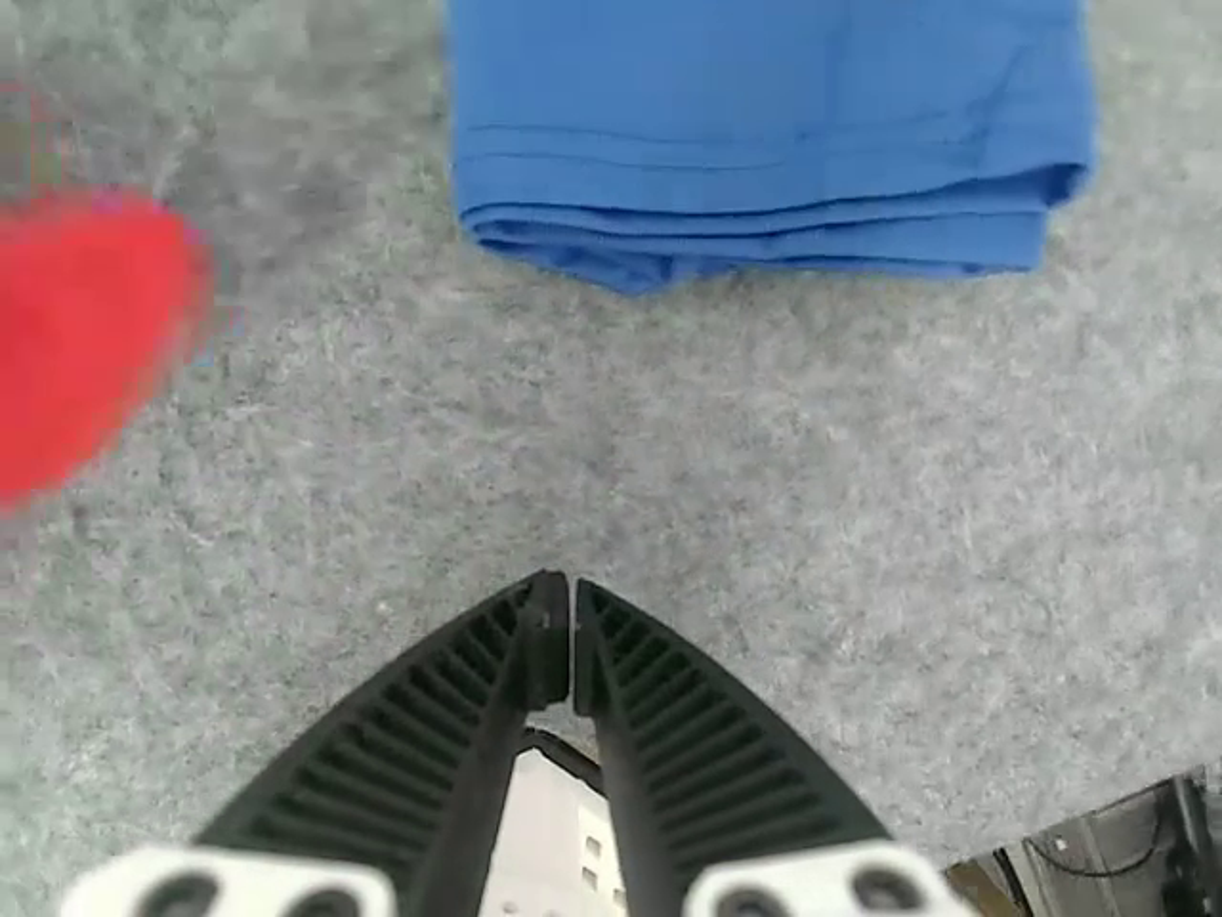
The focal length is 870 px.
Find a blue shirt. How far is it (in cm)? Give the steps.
Pixel: (764, 115)
Edges: (451, 146), (1095, 146)
Size in pixels = 1095 − 451 = 644 px
Physical size ≈ 13.6 cm
Distance = focal length × physical size / size in pixels = 870 × 13.6 / 644 = 18.4 cm
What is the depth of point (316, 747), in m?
0.090
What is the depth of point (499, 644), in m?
0.117
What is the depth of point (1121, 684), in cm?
24.7
